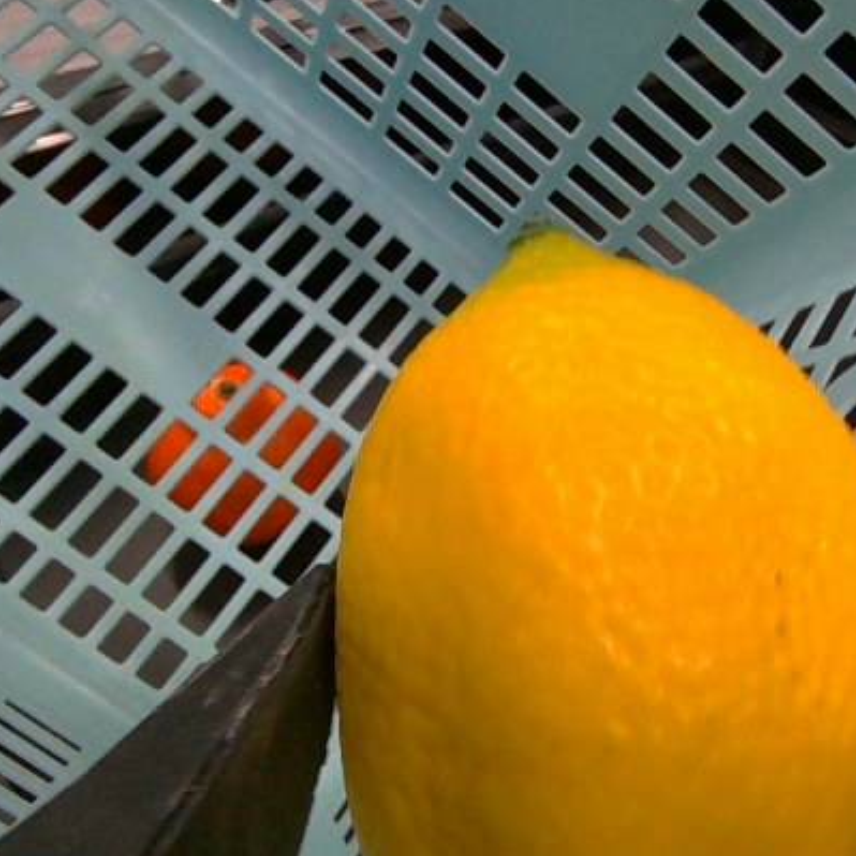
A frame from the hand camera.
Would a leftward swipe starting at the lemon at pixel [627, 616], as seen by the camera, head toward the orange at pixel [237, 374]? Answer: yes
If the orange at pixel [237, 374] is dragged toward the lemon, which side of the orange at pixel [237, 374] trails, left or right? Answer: left
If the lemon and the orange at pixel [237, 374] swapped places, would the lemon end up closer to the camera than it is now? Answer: no
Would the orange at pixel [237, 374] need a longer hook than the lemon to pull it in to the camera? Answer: yes
